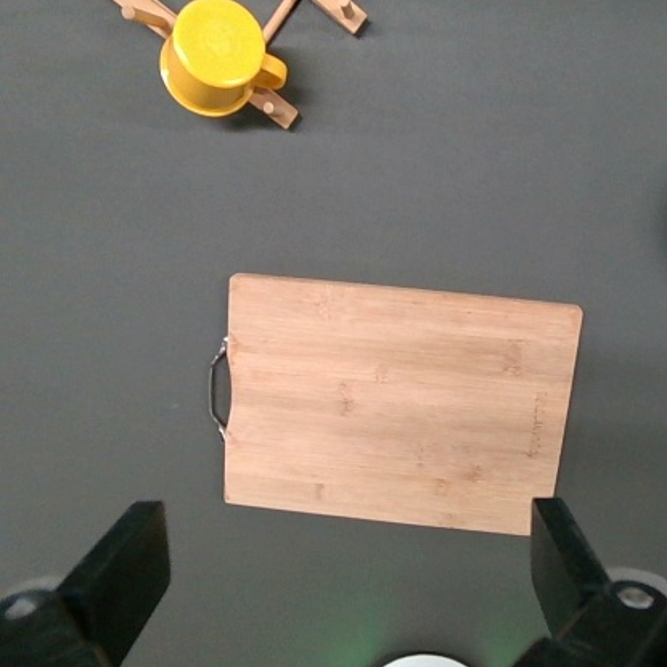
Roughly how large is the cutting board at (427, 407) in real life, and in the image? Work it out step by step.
True span: about 32.3 cm
Edges: (232, 388), (565, 421)
Apparent span = sqrt((565 - 232)^2 + (421 - 388)^2) = 335 px
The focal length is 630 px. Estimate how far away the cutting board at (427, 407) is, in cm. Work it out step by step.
Depth = focal length * true span / apparent span = 630 * 32.3 / 335 = 60.7 cm
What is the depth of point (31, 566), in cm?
67.4
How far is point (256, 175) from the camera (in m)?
0.57
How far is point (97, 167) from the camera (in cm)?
58.1
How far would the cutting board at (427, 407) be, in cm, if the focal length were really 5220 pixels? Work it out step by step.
Depth = focal length * true span / apparent span = 5220 * 32.3 / 335 = 503.3 cm
